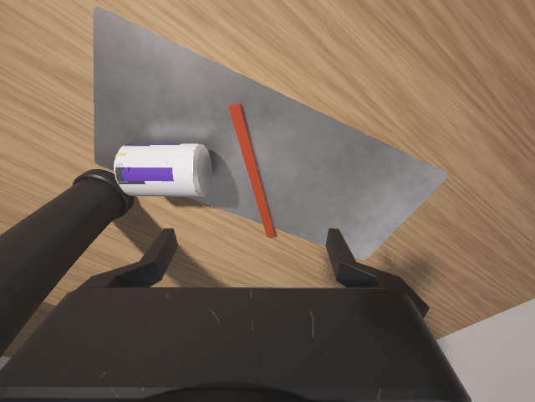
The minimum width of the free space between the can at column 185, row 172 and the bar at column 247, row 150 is 47 mm.
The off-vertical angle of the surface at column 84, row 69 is 90°.
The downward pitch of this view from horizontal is 56°.
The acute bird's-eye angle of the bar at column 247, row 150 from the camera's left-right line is 77°.
